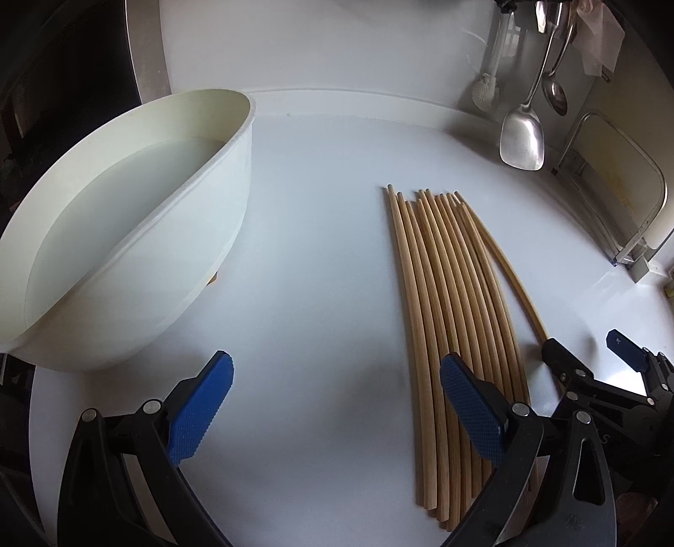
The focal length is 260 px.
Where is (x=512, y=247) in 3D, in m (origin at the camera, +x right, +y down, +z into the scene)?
(0.161, -0.031, 0.197)

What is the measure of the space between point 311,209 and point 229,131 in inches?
4.63

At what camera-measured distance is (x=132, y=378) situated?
11.4 centimetres

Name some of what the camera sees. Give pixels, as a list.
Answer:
- large white bowl (126,235)

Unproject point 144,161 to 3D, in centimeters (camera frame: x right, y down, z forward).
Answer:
(-20.9, -13.0, 20.1)

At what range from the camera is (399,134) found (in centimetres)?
29.9

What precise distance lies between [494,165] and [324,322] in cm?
32.2

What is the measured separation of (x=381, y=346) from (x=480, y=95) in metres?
0.38

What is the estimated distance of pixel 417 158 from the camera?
0.27m

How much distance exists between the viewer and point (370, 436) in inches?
4.47

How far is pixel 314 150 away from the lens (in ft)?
0.83

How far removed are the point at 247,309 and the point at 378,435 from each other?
0.10 metres

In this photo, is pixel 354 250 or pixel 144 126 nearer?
pixel 354 250

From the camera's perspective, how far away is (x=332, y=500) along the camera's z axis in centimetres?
9.3

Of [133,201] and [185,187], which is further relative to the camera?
[133,201]

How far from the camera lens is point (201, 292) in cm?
15.3

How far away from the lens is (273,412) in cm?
11.8

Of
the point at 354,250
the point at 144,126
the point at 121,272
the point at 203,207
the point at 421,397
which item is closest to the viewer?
the point at 121,272
